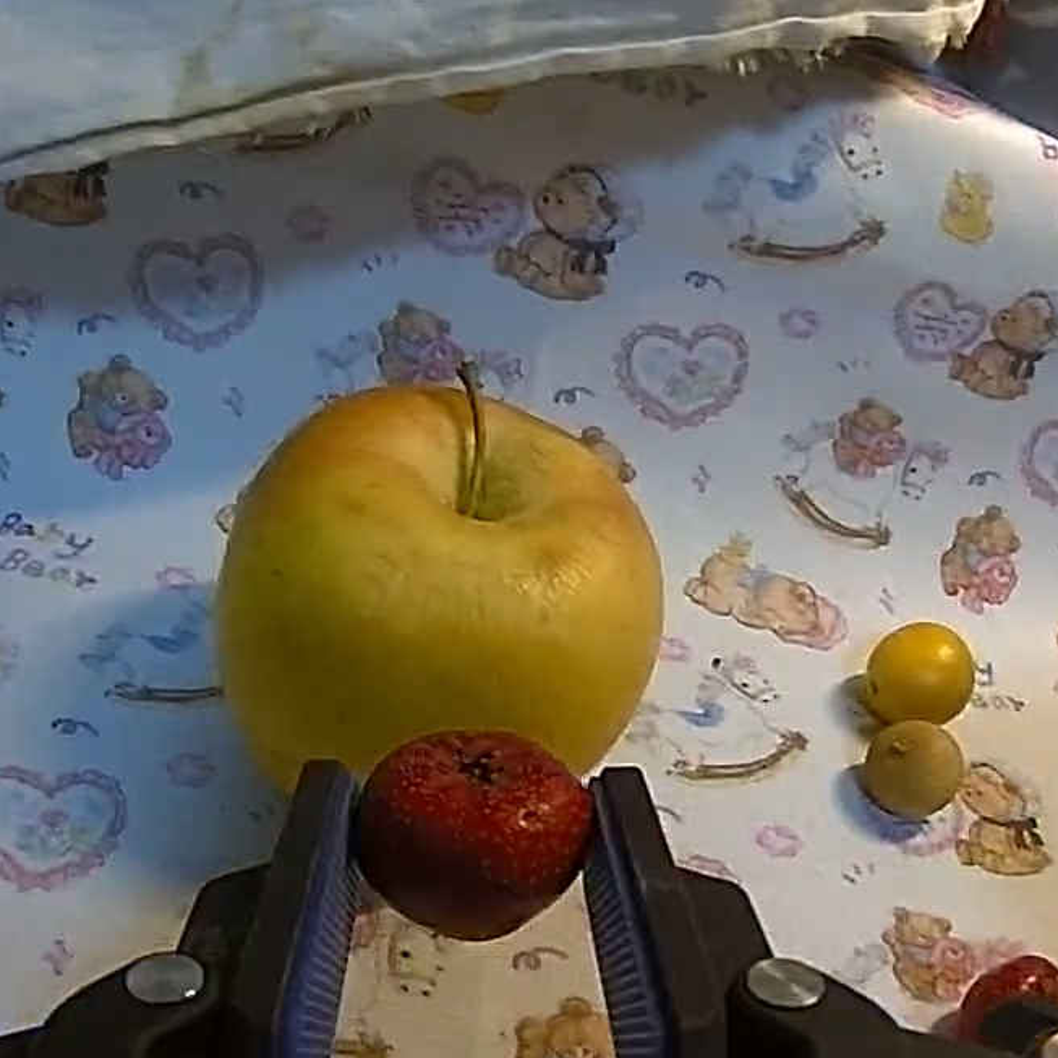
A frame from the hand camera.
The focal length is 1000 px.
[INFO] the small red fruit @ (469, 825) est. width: 2.5 cm.
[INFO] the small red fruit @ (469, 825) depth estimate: 10.6 cm.
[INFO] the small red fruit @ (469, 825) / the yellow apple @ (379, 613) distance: 5.9 cm.
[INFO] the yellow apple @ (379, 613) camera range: 16.0 cm.
